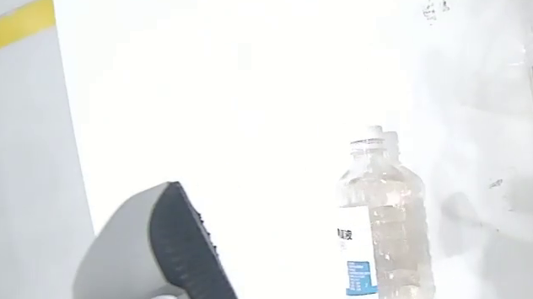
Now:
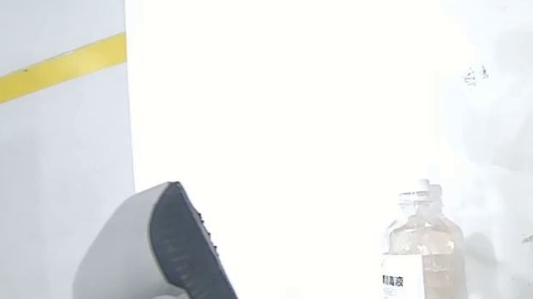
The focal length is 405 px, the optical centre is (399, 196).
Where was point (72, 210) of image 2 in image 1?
[34, 182]
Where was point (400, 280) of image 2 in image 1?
[349, 234]
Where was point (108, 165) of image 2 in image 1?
[65, 132]
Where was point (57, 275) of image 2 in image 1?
[27, 250]
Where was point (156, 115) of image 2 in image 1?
[92, 70]
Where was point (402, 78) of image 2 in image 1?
[356, 15]
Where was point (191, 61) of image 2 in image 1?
[124, 7]
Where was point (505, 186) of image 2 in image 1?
[470, 128]
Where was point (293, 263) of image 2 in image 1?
[253, 221]
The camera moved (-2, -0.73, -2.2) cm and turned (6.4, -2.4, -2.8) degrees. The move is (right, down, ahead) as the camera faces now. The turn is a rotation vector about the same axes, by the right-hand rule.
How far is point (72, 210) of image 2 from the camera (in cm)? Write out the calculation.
Match in image 1: (34, 182)
Lens distortion: too large to triangulate
Estimated depth ≈ 122.0 cm
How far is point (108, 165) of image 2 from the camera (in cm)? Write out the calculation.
Match in image 1: (65, 132)
Lens distortion: too large to triangulate
Estimated depth ≈ 120.8 cm
